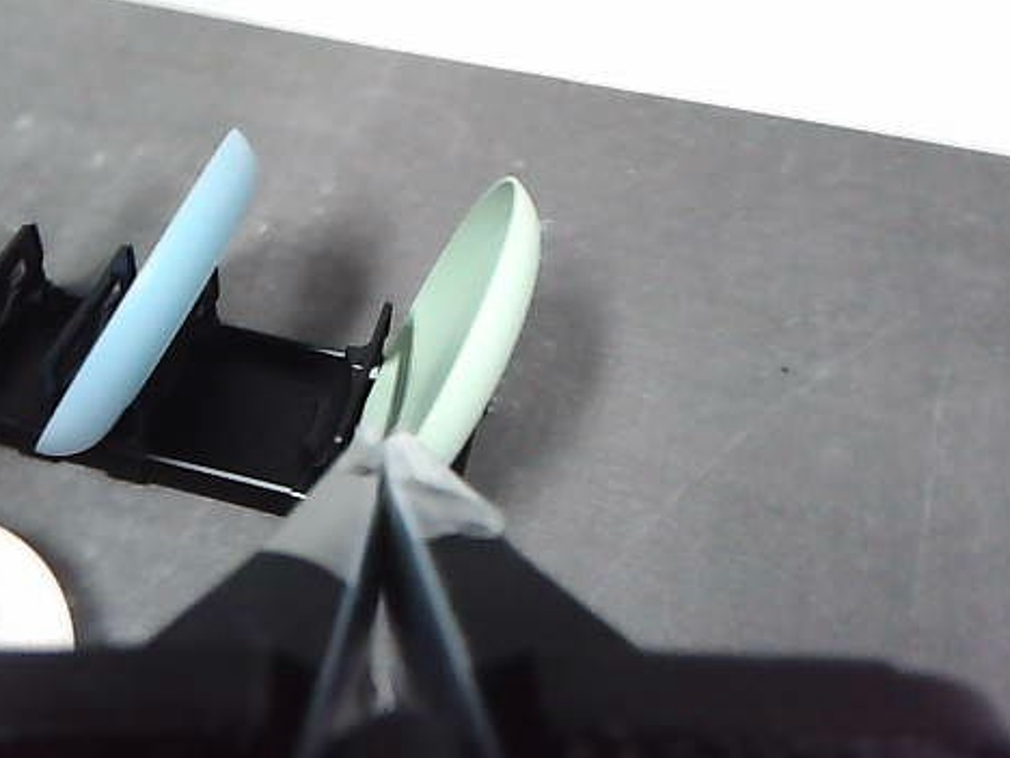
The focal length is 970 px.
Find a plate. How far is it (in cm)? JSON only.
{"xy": [167, 286], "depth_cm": 43.4}
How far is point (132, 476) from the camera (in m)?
0.549
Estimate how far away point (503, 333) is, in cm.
41.1
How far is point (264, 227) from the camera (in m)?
0.707
